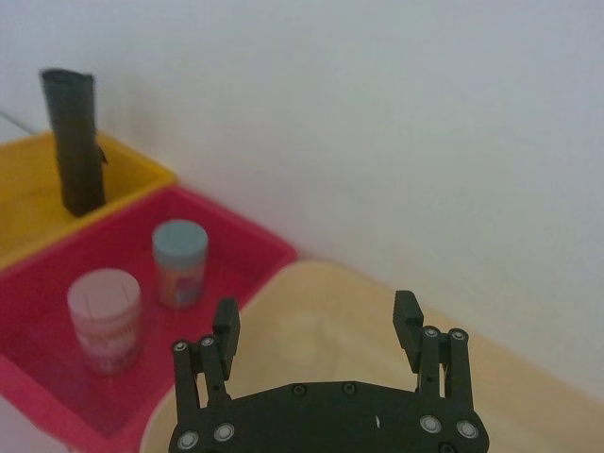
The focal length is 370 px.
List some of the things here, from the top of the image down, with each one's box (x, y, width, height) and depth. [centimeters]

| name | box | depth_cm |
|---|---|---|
| dark rolled cylinder | [41, 69, 64, 147] | 35.0 |
| yellow plastic tray | [0, 132, 176, 139] | 42.5 |
| red plastic tray | [0, 187, 295, 266] | 30.0 |
| jar with blue lid | [153, 219, 56, 91] | 33.3 |
| clear jar with pink lid | [67, 269, 76, 106] | 27.0 |

